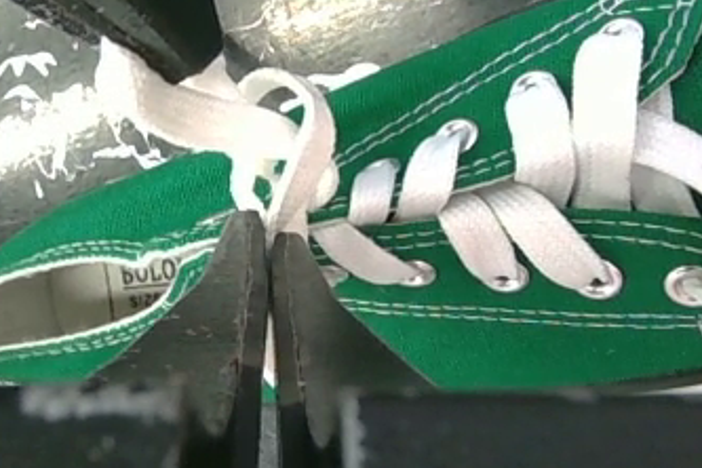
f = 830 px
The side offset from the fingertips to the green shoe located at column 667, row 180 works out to 7.0 cm to the right.
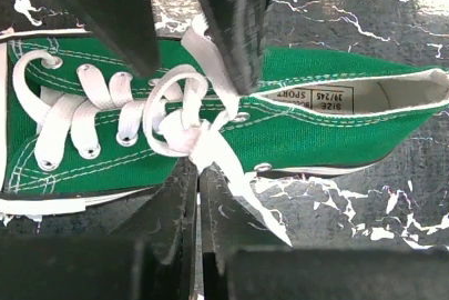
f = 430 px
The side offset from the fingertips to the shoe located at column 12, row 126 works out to 8.5 cm to the left.
